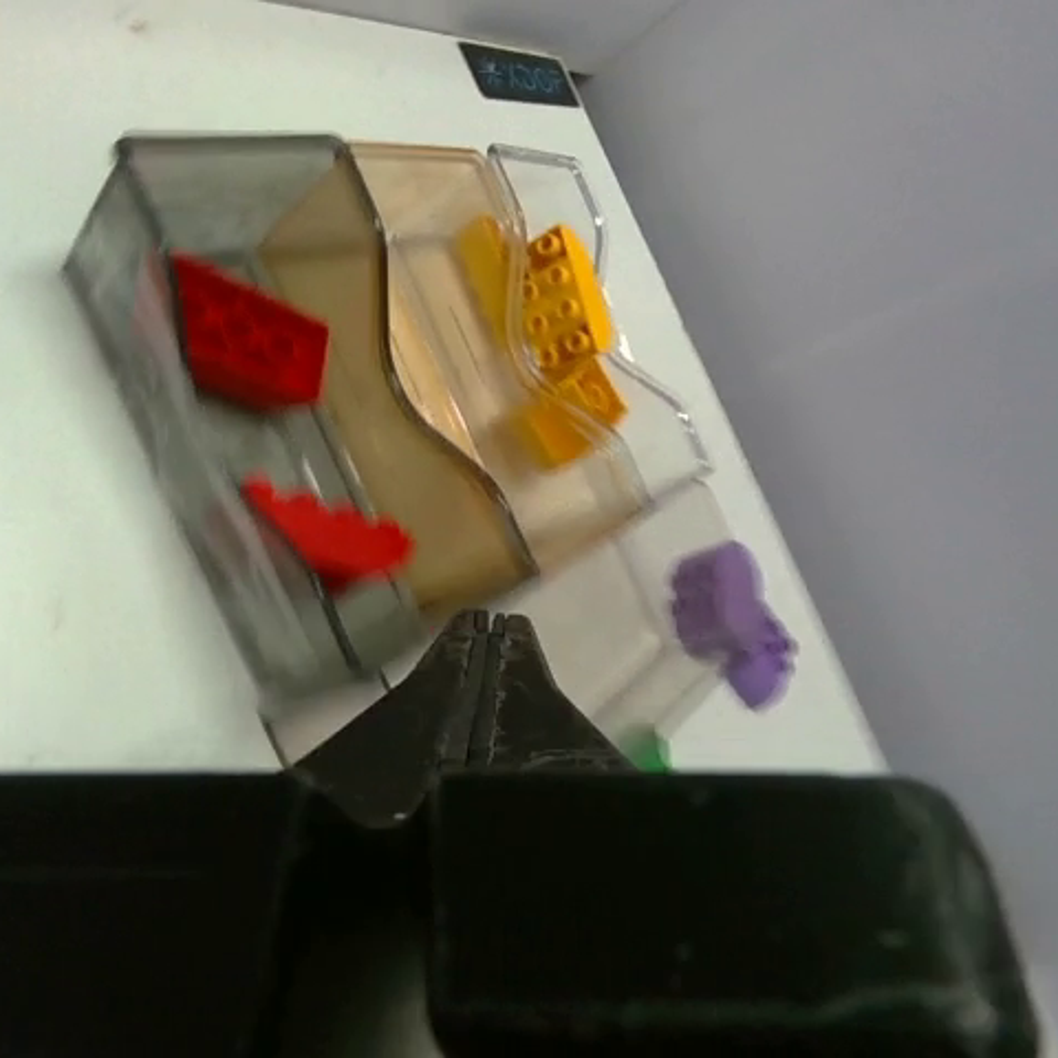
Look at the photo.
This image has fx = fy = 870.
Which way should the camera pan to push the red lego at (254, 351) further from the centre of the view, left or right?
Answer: right
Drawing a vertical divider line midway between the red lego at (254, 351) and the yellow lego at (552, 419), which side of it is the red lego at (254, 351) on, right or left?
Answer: left
